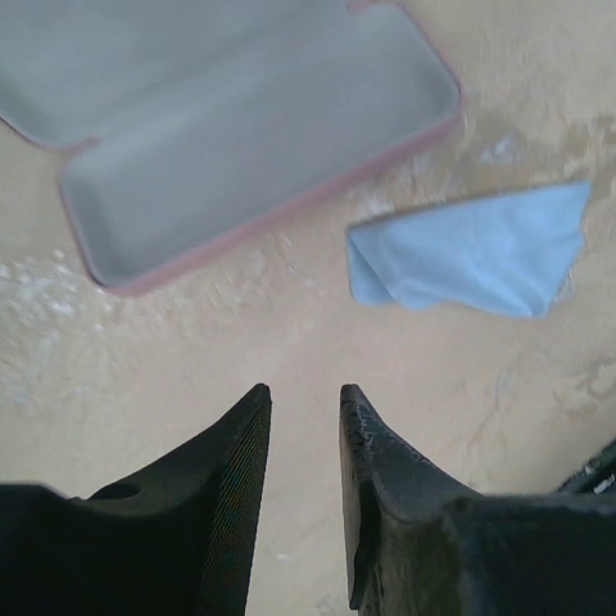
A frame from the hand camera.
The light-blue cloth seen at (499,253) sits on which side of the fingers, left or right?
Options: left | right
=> right
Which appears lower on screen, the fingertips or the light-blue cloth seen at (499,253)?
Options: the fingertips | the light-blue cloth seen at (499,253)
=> the fingertips
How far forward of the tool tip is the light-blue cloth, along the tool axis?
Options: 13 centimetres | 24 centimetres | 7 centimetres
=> 13 centimetres
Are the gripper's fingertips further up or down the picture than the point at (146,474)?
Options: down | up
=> up
